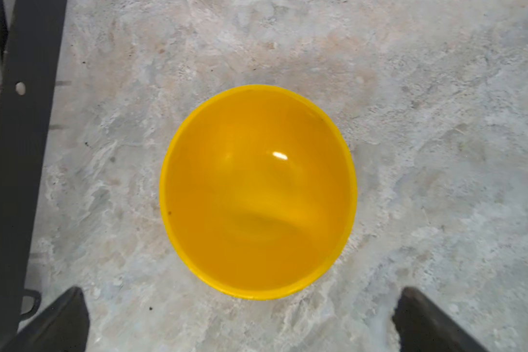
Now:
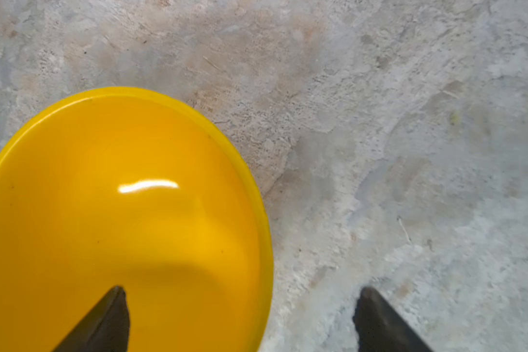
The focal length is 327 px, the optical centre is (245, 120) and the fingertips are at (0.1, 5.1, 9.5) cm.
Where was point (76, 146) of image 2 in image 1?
[234, 120]
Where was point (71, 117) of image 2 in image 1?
[237, 99]
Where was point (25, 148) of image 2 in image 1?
[202, 114]
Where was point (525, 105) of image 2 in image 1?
[508, 145]
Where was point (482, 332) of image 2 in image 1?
[477, 292]
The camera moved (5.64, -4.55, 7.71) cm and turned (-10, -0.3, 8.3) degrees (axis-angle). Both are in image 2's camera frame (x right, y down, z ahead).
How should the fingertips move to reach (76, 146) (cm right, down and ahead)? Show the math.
Match in image 1: (234, 120)
Lens distortion: small
Corrected for the turn = (234, 120) rotated by (10, 0.3, -8.3) degrees = (231, 64)
Disparity in x = 231 − 76 = 155 px
Pixels from centre = 231 − 245 = -14 px
Depth = (focal length × move right − pixels from centre × move ahead) / disparity = (327 × 5.64 − (-14) × 7.71) / 155 = (1844.28 − (-107.94)) / 155 = 1952.22 / 155 = 12.6 cm
Right of the camera = (x − centre x) × depth / focal length = (76 − 245) × 12.6 / 327 = -6.5 cm
Down from the camera = (y − centre y) × depth / focal length = (146 − 120) × 12.6 / 327 = 1.0 cm
Offset = (right, down, depth) − fingertips = (-6.5, 1.0, 12.6) − (0.1, 5.1, 9.5) = (-6.6, -4.1, 3.1) cm
If I closed now, would that point be between the fingertips? no
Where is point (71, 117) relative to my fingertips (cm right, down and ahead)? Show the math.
Match in image 1: (237, 99)
Lens distortion: small
Corrected for the turn = (237, 99) rotated by (10, 0.3, -8.3) degrees = (231, 42)
Disparity in x = 231 − 71 = 160 px
Pixels from centre = 231 − 245 = -14 px
Depth = (focal length × move right − pixels from centre × move ahead) / disparity = (327 × 5.64 − (-14) × 7.71) / 160 = (1844.28 − (-107.94)) / 160 = 1952.22 / 160 = 12.2 cm
Right of the camera = (x − centre x) × depth / focal length = (71 − 245) × 12.2 / 327 = -6.5 cm
Down from the camera = (y − centre y) × depth / focal length = (117 − 120) × 12.2 / 327 = -0.1 cm
Offset = (right, down, depth) − fingertips = (-6.5, -0.1, 12.2) − (0.1, 5.1, 9.5) = (-6.6, -5.2, 2.7) cm
If I closed now, would that point be between the fingertips? no
